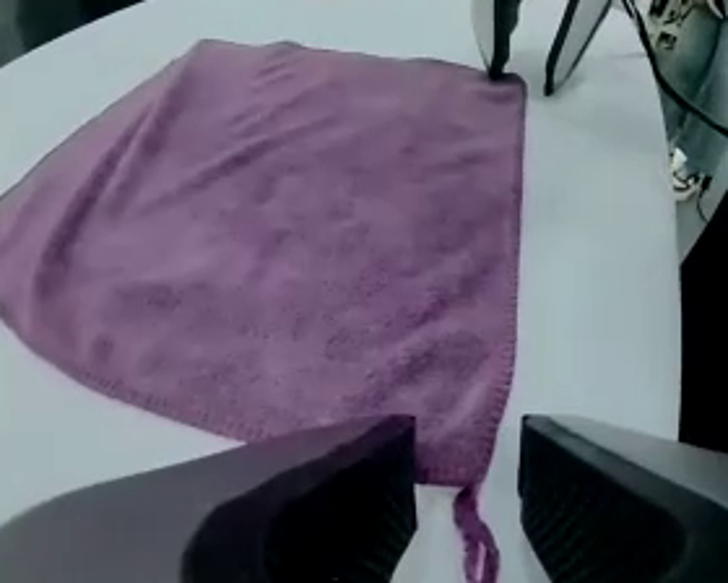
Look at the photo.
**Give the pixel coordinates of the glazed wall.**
Not in the image.

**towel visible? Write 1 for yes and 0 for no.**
1

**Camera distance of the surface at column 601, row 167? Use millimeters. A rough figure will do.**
About 186 millimetres.

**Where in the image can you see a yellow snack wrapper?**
Can't see any yellow snack wrapper.

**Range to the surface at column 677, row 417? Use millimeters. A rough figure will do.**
About 106 millimetres.

